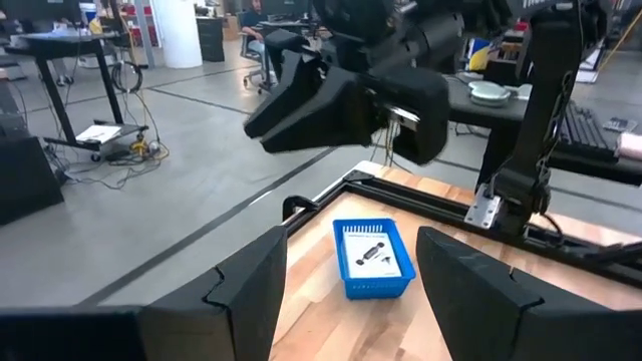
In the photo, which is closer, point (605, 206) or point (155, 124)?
point (605, 206)

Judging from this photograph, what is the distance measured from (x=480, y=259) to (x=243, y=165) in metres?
2.862

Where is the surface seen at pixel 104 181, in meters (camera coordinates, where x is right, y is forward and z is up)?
(-1.725, 2.539, 0.020)

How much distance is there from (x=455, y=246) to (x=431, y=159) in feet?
0.440

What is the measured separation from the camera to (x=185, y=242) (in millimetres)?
1921

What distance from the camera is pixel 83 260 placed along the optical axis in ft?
5.801

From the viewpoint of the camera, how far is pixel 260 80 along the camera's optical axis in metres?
5.200

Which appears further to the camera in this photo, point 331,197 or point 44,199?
point 44,199

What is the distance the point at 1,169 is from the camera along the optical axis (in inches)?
76.24

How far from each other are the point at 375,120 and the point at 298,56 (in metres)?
0.082

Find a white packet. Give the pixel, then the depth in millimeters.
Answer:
(368, 252), 558 millimeters

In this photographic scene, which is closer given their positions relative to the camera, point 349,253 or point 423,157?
point 423,157

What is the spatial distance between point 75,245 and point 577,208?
3387mm

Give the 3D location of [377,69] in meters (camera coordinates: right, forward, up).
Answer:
(0.039, 0.235, 0.083)

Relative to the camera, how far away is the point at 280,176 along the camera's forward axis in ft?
8.748

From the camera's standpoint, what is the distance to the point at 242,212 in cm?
221.1

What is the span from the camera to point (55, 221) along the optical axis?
6.789ft

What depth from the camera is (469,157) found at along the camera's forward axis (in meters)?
3.191
